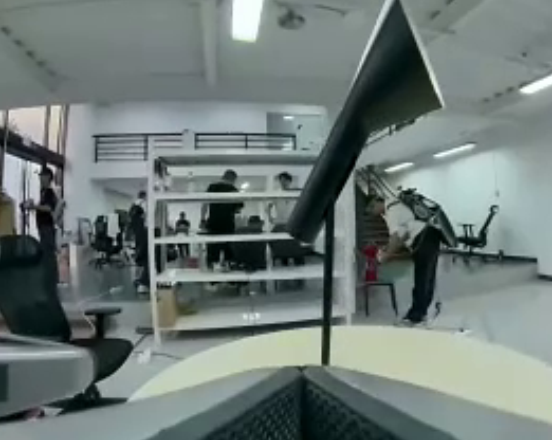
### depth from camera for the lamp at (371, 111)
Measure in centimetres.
approx. 31.4 cm

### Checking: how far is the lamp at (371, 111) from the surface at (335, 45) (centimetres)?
approx. 324.4 cm

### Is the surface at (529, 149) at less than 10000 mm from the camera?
yep

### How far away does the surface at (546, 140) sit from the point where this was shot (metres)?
approx. 4.031 m

